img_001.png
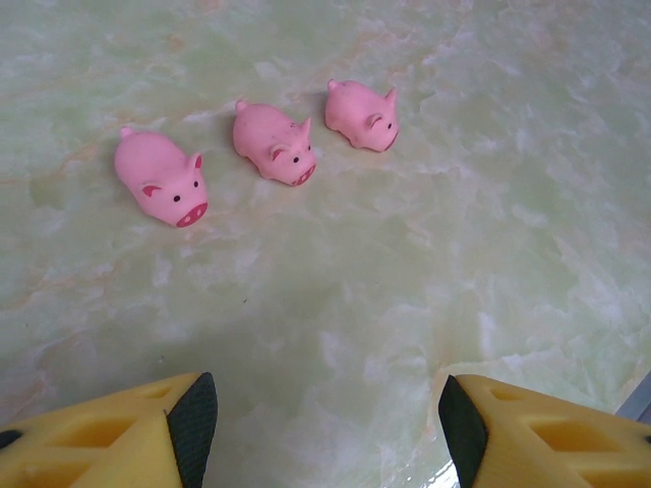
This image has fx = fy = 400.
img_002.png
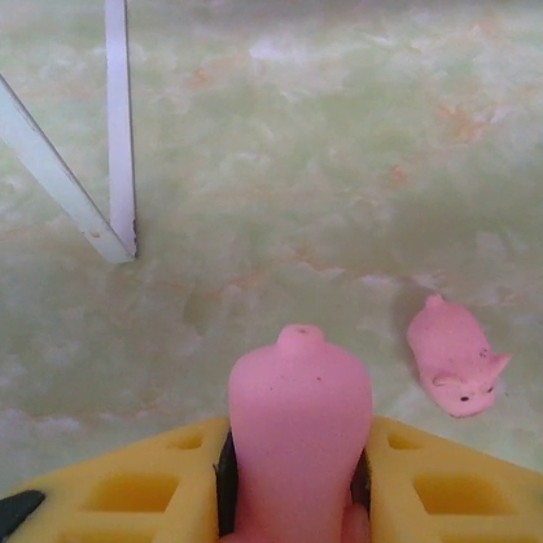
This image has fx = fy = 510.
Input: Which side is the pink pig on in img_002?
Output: right
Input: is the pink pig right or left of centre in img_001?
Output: left
